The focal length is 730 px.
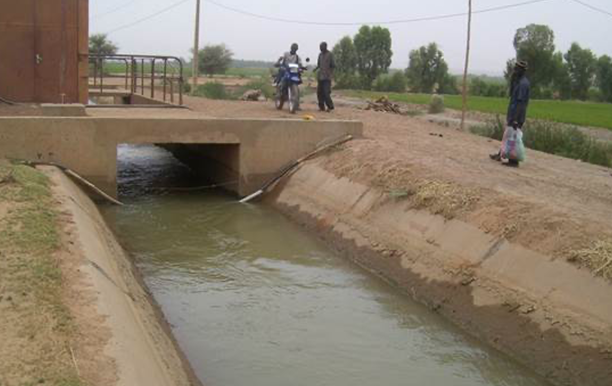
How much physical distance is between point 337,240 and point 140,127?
4861mm

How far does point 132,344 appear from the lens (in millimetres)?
5350

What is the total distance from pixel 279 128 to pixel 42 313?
33.0ft

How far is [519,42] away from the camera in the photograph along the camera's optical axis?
70788mm

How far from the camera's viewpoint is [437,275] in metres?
9.02

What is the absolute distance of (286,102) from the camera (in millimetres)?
22360

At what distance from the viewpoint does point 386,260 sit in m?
10.1

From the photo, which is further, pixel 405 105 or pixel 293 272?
pixel 405 105

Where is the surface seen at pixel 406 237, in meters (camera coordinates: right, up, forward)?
(1.40, -0.62, 10.17)

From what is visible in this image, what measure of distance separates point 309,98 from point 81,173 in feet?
76.6

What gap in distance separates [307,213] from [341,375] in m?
6.39

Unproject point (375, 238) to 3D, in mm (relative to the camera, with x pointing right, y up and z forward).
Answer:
(1020, -663, 10757)

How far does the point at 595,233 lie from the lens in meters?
7.86

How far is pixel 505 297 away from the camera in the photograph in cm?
778

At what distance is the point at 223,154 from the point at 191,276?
21.9ft

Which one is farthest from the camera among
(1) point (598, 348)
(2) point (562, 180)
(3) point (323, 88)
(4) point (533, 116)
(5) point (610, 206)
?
(4) point (533, 116)

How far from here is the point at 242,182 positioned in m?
15.0

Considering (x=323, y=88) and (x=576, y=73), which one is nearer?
(x=323, y=88)

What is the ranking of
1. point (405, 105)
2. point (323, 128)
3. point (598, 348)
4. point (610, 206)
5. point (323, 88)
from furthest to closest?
point (405, 105) → point (323, 88) → point (323, 128) → point (610, 206) → point (598, 348)

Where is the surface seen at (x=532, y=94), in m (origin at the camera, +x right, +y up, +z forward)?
(19.59, 8.48, 63.41)

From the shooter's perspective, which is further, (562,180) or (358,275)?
(562,180)

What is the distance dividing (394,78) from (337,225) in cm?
5655

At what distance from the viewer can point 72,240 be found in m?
7.75
